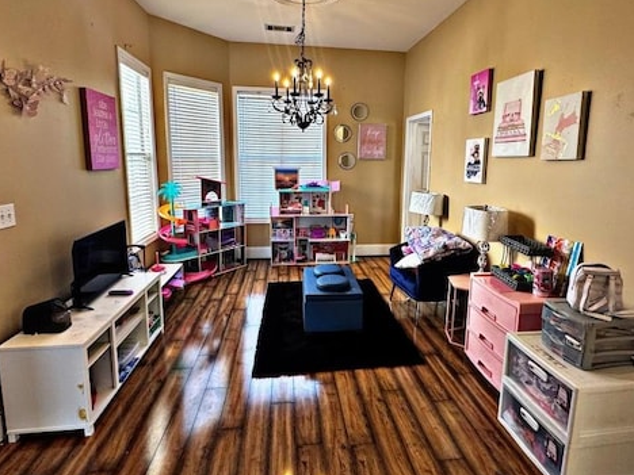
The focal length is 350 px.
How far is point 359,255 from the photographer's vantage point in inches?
214

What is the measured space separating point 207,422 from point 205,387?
0.33 meters

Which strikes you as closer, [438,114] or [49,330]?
[49,330]

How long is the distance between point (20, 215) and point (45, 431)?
45.9 inches

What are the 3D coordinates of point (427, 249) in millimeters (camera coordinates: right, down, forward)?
(1019, 95, 3200)

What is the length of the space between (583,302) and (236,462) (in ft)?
6.20

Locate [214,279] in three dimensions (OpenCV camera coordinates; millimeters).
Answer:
(-1247, 491, 4513)

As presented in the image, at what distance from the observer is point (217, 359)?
9.15ft

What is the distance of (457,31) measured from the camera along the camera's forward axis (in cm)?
339

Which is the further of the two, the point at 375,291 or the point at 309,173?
the point at 309,173

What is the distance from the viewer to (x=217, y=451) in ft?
6.42

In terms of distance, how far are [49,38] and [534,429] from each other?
11.8ft

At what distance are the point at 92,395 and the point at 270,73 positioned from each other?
4125 mm

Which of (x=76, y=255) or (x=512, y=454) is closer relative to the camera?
(x=512, y=454)

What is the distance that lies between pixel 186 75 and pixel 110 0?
4.27 feet

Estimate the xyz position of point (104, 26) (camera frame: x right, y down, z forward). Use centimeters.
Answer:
(-176, -178, 291)

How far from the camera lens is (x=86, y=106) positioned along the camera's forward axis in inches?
103

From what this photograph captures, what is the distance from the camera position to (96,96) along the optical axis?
9.01 feet

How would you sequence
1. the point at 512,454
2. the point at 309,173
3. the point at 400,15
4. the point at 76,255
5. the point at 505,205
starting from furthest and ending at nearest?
the point at 309,173, the point at 400,15, the point at 505,205, the point at 76,255, the point at 512,454

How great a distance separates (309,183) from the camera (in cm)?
491

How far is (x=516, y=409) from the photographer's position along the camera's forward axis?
1.98 m

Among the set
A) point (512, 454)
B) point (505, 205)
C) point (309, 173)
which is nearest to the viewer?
point (512, 454)

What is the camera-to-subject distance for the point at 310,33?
418 centimetres
